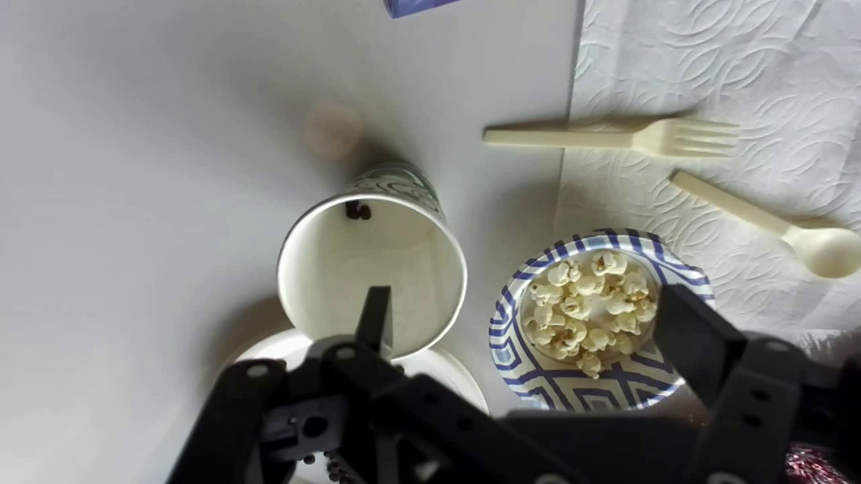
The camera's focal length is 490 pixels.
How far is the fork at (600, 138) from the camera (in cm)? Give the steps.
Actual size: about 15.4 cm
Endpoints: (483, 138), (736, 138)
Size in the image = 736 - 483 = 253 px
Depth = focal length * actual size / size in the image = 490 * 15.4 / 253 = 29.8 cm
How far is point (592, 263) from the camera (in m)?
0.334
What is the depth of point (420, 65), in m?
0.292
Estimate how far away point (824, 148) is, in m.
0.306
